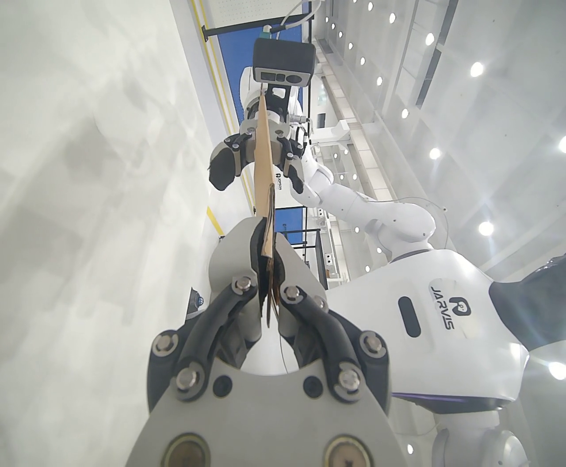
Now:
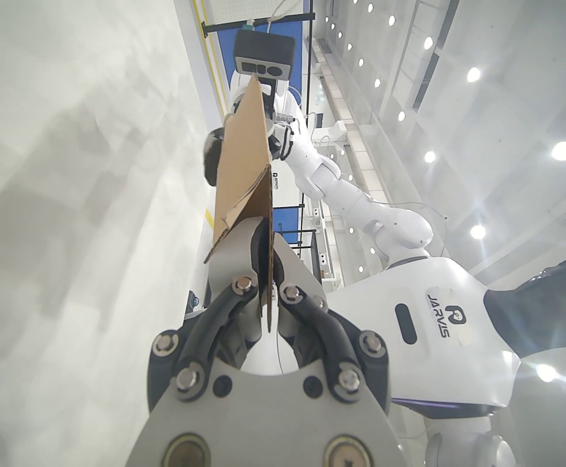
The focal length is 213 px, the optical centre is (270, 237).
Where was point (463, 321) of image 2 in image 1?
[468, 312]
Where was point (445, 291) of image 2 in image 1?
[449, 283]
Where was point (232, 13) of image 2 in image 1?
[231, 16]
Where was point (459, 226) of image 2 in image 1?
[467, 223]
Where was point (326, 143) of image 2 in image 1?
[330, 142]
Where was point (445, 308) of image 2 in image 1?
[449, 300]
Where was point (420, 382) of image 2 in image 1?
[425, 376]
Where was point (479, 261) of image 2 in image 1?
[488, 258]
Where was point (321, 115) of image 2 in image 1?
[323, 115]
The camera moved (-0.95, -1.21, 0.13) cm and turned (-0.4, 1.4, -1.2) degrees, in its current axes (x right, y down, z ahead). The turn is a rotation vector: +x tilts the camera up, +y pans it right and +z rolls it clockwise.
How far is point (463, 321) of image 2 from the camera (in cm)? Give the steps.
In image 1: (468, 312)
Lens distortion: too large to triangulate
Estimated depth ≈ 33.0 cm
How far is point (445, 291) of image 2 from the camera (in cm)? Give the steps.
In image 1: (449, 283)
Lens distortion: too large to triangulate
Estimated depth ≈ 36.3 cm
